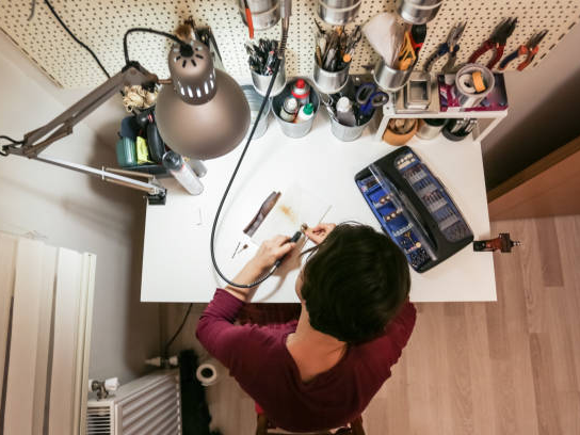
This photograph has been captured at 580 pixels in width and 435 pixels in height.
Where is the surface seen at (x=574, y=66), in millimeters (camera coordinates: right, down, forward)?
(878, -466, 1022)

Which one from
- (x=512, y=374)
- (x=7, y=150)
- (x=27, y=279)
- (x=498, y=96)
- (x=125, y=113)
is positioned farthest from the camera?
(x=512, y=374)

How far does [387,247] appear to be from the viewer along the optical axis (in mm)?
664

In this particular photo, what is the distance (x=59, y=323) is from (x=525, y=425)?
200cm

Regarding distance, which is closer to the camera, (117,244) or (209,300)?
(209,300)

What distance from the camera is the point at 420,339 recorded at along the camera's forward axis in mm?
1688

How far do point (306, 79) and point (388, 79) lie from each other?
0.97 ft

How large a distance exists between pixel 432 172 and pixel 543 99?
52cm

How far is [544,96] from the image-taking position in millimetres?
1163

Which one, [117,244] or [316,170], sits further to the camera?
[117,244]

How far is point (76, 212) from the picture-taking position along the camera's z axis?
1.17m

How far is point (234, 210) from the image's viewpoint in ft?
3.69

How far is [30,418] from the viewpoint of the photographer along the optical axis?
2.65 feet

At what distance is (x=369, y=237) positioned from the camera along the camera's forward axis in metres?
0.68

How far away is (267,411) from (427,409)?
120cm

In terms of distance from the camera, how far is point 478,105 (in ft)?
3.14

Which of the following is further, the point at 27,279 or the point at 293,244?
the point at 293,244

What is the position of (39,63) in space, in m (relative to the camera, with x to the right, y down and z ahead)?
(-0.66, -0.41, 0.94)

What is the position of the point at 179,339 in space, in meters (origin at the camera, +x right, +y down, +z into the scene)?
(-0.56, 0.62, 1.78)

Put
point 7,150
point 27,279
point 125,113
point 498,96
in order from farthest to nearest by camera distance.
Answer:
point 125,113 → point 498,96 → point 27,279 → point 7,150

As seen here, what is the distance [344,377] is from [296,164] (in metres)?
0.66

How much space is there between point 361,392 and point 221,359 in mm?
346

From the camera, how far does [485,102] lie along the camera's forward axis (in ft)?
3.16
